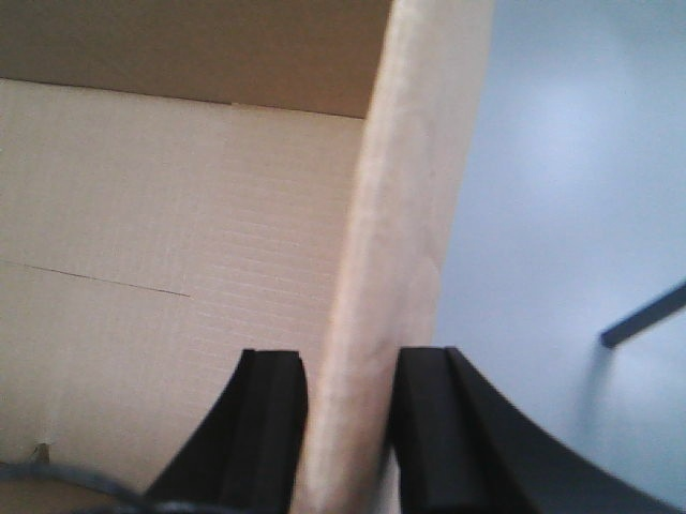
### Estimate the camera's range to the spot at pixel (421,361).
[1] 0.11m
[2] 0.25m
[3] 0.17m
1

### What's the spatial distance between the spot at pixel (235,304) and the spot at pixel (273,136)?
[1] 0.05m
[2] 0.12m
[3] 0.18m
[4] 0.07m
2

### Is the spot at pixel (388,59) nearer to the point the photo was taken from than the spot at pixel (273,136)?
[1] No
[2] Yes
2

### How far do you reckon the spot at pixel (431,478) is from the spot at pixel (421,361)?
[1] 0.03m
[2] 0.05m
1

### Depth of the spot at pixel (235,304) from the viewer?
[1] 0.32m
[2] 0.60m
1

